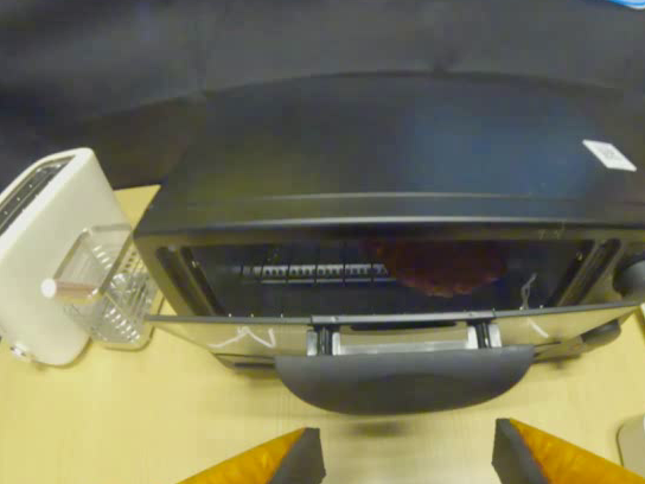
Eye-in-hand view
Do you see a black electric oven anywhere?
yes
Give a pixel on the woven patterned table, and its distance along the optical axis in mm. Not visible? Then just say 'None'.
None
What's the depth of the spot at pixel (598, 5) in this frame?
311 mm
